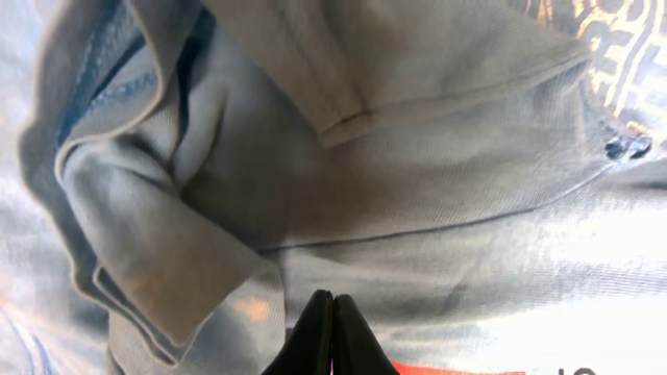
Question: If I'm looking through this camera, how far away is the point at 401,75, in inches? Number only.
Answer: 3.5

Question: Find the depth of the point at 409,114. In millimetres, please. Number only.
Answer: 92

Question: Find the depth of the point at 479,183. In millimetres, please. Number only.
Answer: 97

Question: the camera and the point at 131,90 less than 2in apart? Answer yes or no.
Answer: No.

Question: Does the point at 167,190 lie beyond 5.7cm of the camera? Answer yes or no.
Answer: Yes.

